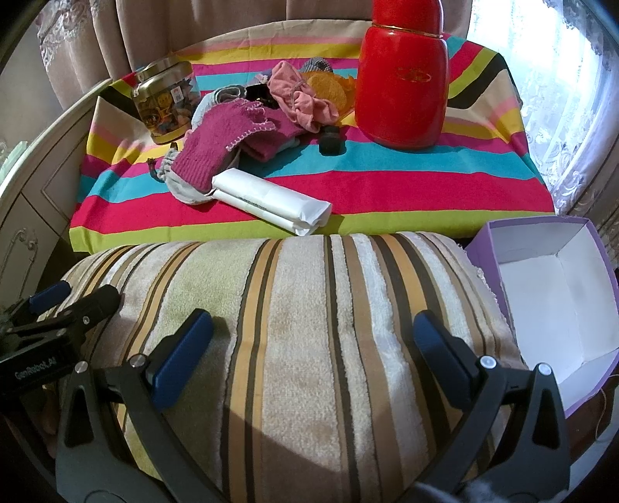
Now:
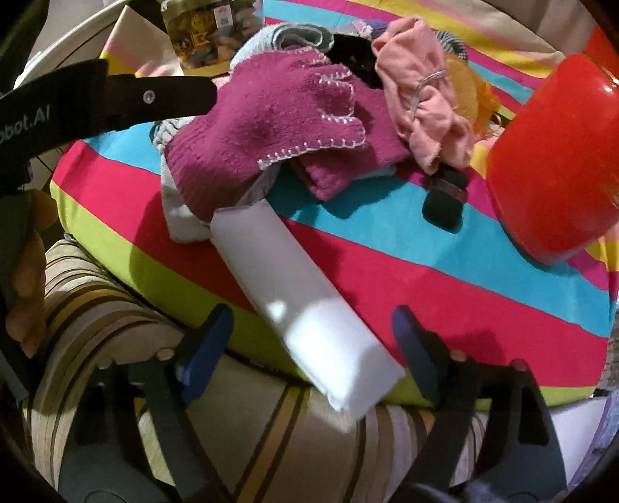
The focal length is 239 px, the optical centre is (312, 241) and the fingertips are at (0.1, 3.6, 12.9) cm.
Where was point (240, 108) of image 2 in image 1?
[214, 129]
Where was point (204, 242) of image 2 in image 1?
[210, 200]
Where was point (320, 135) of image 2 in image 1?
[253, 128]
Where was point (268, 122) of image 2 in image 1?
[228, 130]
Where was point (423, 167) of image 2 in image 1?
[309, 130]
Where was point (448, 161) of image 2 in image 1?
[322, 122]
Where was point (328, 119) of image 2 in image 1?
[256, 124]
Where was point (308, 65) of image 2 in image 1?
[240, 105]
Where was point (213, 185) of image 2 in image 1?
[208, 168]
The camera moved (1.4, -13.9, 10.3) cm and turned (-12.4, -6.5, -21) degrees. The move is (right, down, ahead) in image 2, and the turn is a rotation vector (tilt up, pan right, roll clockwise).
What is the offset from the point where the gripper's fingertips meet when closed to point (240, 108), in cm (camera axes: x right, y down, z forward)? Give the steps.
Match in image 1: (214, 129)
Lens distortion: too large to triangulate
Depth by eye ~ 12.3 cm
Right of the camera ~ -4.4 cm
Down from the camera ~ -8.0 cm
From the fingertips = (right, down, depth) - fingertips = (-4.4, -8.0, 12.3) - (0.1, 3.6, 12.9) = (-4.5, -11.6, -0.6) cm
Between the fingers? no
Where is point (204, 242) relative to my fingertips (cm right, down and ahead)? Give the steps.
Match in image 1: (210, 200)
Lens distortion: small
Without the rotation = (210, 200) rotated by (12.4, 6.5, 21) degrees = (265, 116)
Disparity in y = 116 - 242 = -126 px
Pixels from centre = 116 - 241 = -125 px
Depth = (focal length * move down - pixels from centre * move ahead) / disparity = (239 * (-13.9) - (-125) * 10.3) / (-126) = (-3322.1 - (-1287.5)) / (-126) = -2034.6 / (-126) = 16.1 cm
Right of the camera ~ -7.9 cm
Down from the camera ~ 0.1 cm
From the fingertips = (right, down, depth) - fingertips = (-7.9, 0.1, 16.1) - (0.1, 3.6, 12.9) = (-8.0, -3.5, 3.2) cm
Between the fingers? no
